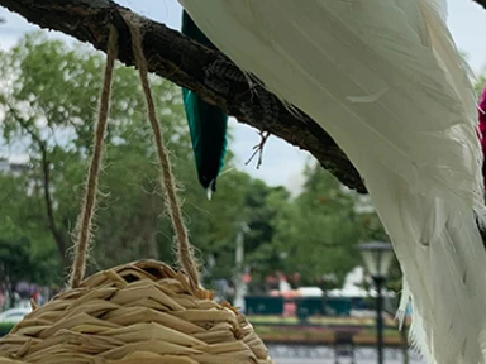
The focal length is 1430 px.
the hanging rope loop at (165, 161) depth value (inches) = 21.6
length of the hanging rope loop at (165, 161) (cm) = 10.8
